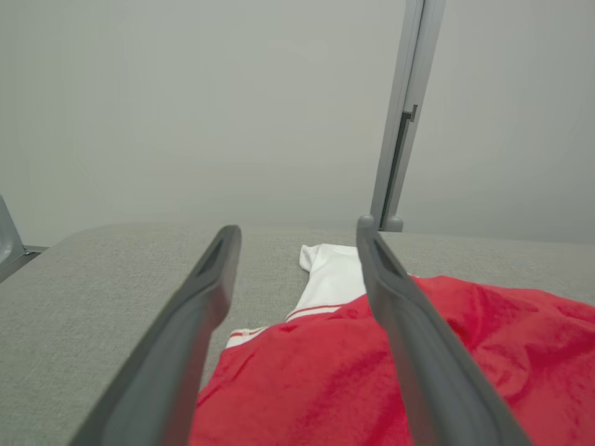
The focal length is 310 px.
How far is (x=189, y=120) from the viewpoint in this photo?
68.2 centimetres

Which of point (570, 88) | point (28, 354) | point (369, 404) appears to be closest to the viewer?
point (369, 404)

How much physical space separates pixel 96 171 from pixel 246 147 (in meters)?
0.398

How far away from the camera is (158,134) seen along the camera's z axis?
70.4 centimetres

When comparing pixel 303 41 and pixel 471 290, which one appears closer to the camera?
pixel 471 290

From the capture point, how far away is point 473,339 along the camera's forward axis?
8.96 inches

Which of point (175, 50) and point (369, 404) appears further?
point (175, 50)

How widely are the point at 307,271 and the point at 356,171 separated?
0.419 m

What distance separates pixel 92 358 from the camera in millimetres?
246

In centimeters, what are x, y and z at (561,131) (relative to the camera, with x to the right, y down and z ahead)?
(56.8, -19.7, 61.8)

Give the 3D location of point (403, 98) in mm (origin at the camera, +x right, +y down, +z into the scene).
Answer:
(221, -262, 623)

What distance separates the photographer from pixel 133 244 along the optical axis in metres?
0.407

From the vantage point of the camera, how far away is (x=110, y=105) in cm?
68.0

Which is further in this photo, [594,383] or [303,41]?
[303,41]

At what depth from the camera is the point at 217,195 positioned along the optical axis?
771 mm

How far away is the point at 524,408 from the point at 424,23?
62.6cm

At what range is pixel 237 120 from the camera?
2.204ft

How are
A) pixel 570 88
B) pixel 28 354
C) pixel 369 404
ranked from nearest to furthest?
pixel 369 404 → pixel 28 354 → pixel 570 88

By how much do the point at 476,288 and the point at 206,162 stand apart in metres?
0.632

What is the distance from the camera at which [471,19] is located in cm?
53.9

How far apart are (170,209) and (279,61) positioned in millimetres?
462

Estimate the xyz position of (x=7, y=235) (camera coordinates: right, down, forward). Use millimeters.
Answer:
(-859, 38, 893)

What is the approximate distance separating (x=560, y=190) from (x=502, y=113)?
251mm
